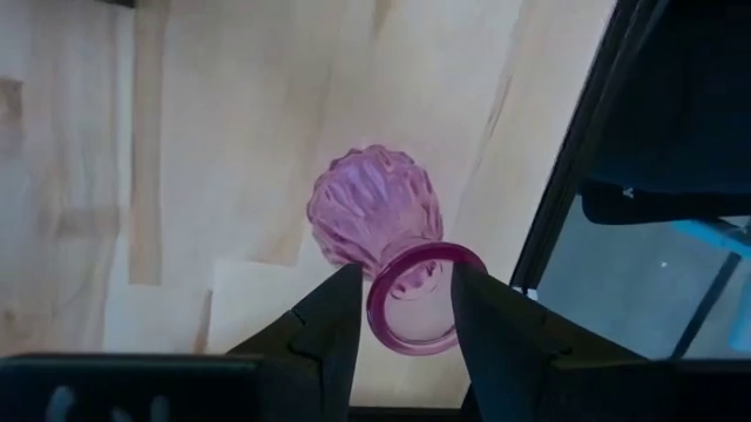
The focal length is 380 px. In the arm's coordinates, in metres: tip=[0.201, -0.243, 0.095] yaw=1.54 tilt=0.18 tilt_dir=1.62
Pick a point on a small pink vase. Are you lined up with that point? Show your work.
Small pink vase: pixel (378, 217)
Where the gripper would land: (410, 275)
Gap right in the image ≈ -0.004 m
Gap up in the image ≈ 0.006 m
Image right, in the arm's axes = (cos(yaw), sin(yaw)) = (cos(1.54), sin(1.54)) = (0.031, 1.000)
Image up, in the arm's axes = (-sin(yaw), cos(yaw)) = (-1.000, 0.031)
Move = gap right × image right + gap up × image up = -0.004 × (0.031, 1.000) + 0.006 × (-1.000, 0.031) = (-0.006, -0.004) m
Target = tip + move = (0.201, -0.243) + (-0.006, -0.004) = (0.195, -0.247) m
Length of the move = √((-0.006)² + (-0.004)²) = 0.007 m
Lined up (within 0.02 m)? 0.007 < 0.02, so yes
